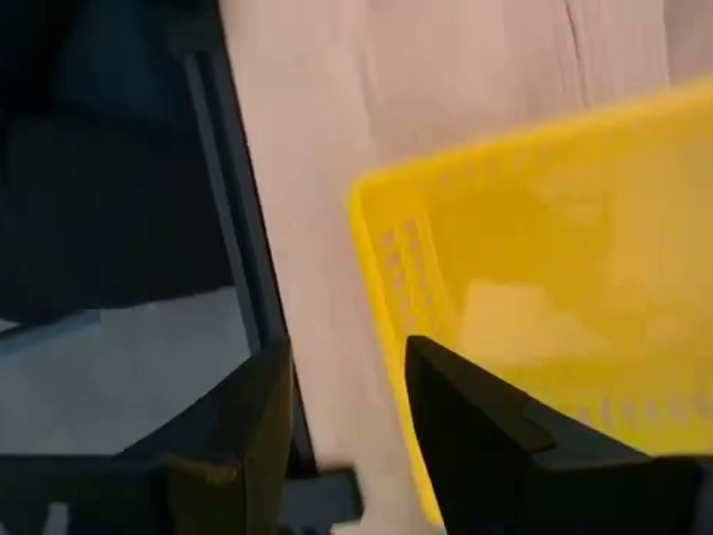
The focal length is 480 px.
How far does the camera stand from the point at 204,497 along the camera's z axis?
0.132 feet

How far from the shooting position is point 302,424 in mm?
214

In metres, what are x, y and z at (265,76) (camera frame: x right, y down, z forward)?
(-0.036, -0.075, 0.188)

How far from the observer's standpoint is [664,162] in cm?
16.7

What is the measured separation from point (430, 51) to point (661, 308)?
121mm

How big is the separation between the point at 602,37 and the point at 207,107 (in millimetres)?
145

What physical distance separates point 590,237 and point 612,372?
0.166ft

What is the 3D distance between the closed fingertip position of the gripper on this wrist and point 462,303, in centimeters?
9.0

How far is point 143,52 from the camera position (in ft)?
0.682

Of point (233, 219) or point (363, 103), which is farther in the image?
point (233, 219)

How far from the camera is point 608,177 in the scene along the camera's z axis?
0.562 feet

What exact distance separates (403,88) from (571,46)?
2.19 inches

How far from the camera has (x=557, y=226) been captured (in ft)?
0.582

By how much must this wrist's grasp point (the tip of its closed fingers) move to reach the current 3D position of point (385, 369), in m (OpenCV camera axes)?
(0.012, 0.023, 0.093)

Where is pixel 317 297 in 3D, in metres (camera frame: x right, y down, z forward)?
(-0.017, 0.013, 0.202)

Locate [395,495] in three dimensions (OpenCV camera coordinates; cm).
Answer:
(1.7, 10.0, 21.3)

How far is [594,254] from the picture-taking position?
177mm

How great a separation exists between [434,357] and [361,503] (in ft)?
0.500

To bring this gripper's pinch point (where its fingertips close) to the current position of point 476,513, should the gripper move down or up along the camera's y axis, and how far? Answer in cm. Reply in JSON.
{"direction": "down", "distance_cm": 1.9}

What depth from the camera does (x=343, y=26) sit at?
0.178m

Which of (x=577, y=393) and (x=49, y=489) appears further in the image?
(x=577, y=393)

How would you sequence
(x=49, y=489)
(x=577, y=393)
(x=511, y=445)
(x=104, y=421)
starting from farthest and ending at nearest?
1. (x=104, y=421)
2. (x=577, y=393)
3. (x=511, y=445)
4. (x=49, y=489)

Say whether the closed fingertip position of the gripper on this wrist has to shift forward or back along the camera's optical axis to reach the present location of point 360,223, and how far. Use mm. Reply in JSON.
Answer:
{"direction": "forward", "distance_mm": 30}

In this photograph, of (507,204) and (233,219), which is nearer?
(507,204)

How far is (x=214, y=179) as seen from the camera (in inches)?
7.96

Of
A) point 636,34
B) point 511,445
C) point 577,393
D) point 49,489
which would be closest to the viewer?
point 49,489
